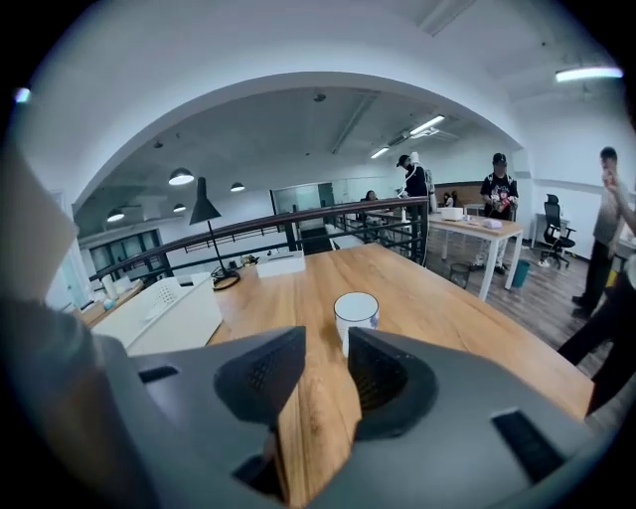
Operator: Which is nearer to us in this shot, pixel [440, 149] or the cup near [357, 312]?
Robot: cup near [357, 312]
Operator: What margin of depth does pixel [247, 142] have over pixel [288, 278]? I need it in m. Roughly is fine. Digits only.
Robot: 2.9
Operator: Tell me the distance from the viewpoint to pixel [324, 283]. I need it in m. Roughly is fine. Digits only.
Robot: 0.5
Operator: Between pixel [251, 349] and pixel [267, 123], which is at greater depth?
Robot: pixel [267, 123]
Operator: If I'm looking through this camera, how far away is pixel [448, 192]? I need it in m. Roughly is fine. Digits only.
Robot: 3.6
